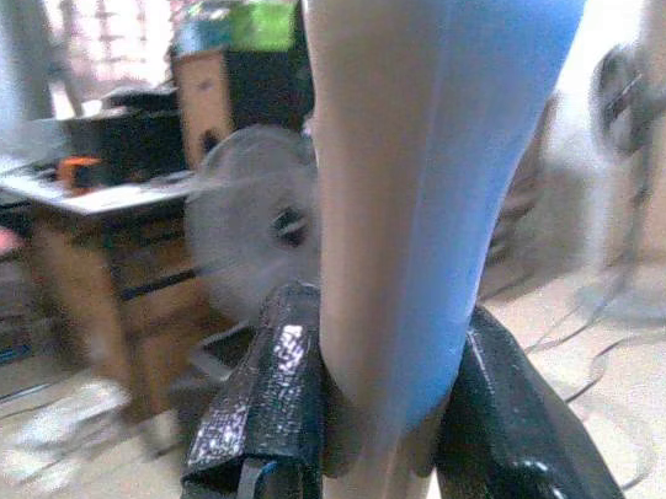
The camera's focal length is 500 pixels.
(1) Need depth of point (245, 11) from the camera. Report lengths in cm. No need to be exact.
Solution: Around 119 centimetres
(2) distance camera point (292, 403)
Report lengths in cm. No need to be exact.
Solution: Around 6 centimetres
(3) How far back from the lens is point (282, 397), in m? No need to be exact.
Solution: Around 0.06 metres
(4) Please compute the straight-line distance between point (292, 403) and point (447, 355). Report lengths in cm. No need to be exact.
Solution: Around 2 centimetres
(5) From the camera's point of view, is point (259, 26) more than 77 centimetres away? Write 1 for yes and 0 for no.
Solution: 1
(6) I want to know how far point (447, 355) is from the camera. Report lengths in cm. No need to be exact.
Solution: Around 6 centimetres
